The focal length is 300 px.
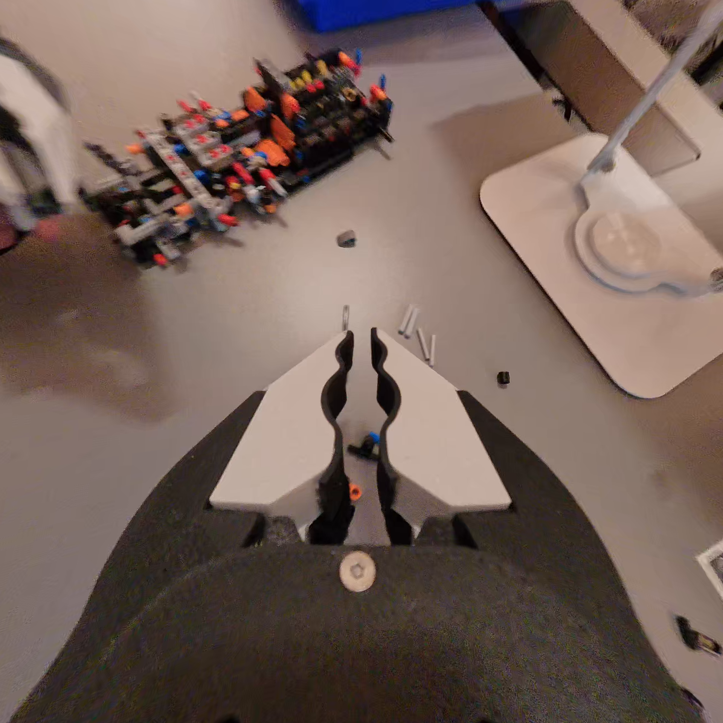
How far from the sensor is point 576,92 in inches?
12.47

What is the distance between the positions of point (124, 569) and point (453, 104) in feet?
1.31

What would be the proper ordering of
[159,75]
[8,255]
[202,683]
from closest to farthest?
1. [202,683]
2. [8,255]
3. [159,75]

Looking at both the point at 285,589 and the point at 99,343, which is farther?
the point at 99,343

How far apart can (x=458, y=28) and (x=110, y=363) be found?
468 millimetres

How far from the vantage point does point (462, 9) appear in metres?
0.34

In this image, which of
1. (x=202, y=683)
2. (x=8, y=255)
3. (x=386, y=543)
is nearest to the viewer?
(x=202, y=683)

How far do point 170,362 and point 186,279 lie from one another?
2.50 inches

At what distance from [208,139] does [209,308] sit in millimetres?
120

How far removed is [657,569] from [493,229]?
10.67 inches

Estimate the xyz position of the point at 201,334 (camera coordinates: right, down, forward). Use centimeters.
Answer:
(-11.4, -1.9, 21.6)

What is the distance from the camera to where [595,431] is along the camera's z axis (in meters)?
0.22

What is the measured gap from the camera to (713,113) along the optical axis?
326 millimetres

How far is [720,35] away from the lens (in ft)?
5.29

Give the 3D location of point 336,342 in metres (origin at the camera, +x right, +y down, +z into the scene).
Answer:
(-0.010, -0.007, 0.119)

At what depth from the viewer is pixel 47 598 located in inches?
6.63

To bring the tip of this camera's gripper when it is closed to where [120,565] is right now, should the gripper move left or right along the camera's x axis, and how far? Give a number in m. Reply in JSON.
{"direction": "left", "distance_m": 0.043}

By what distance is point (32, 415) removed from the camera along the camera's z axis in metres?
0.19

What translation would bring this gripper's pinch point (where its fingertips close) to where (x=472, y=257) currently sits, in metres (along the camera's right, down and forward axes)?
(0.092, -0.072, 0.100)

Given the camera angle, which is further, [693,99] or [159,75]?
[693,99]

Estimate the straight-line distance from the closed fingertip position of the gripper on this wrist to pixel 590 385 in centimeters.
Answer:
19.4

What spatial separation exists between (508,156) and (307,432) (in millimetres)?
333

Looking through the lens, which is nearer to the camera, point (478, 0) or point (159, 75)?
point (159, 75)

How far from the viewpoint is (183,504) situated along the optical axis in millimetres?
63

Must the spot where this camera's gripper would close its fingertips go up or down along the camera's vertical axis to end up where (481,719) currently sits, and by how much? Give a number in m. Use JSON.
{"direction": "down", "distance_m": 0.058}

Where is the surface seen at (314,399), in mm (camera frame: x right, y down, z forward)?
(-14, 11, 90)

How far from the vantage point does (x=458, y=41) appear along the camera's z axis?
0.32m
